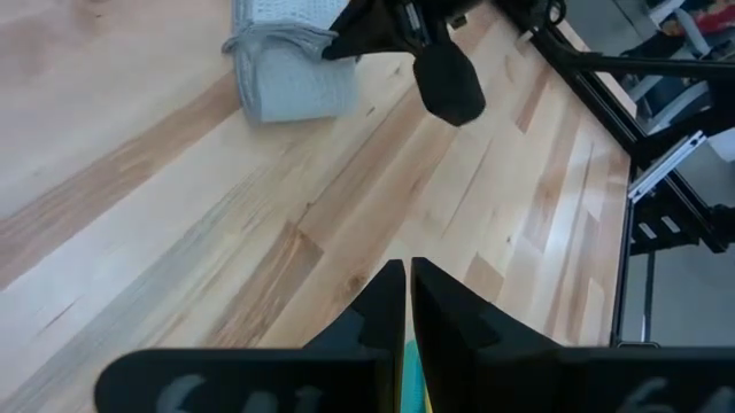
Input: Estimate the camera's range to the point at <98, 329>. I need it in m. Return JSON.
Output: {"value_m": 0.215}
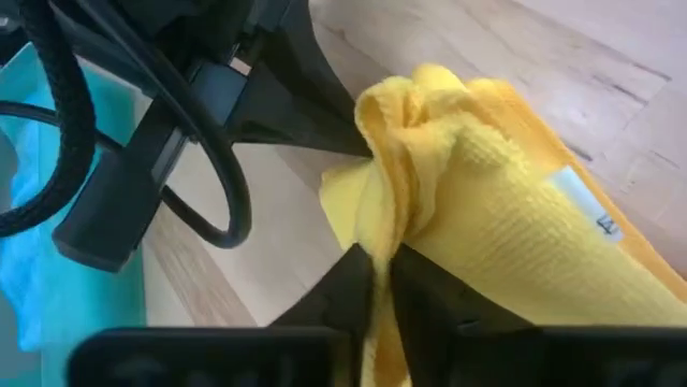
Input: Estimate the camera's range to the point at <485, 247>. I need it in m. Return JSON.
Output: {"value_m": 0.114}
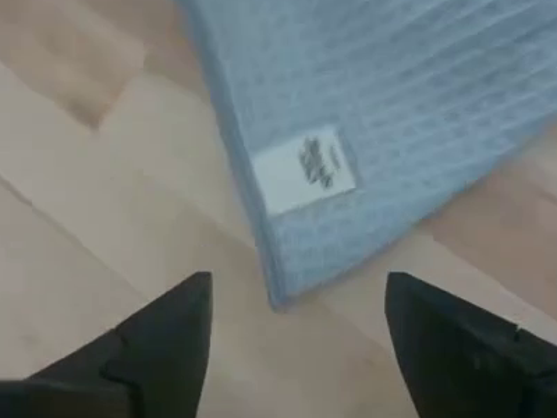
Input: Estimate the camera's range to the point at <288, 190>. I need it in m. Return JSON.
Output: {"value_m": 0.178}
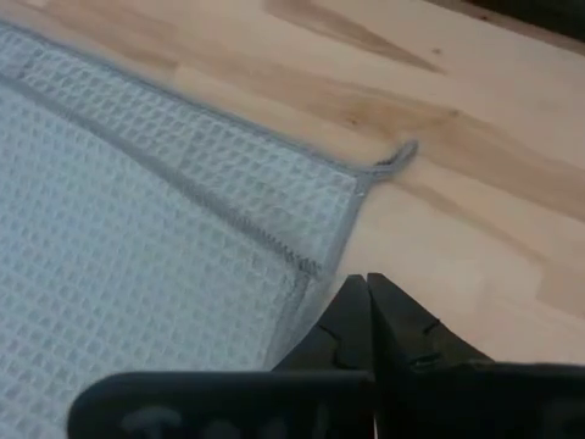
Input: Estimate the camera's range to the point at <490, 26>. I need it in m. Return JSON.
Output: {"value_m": 0.206}
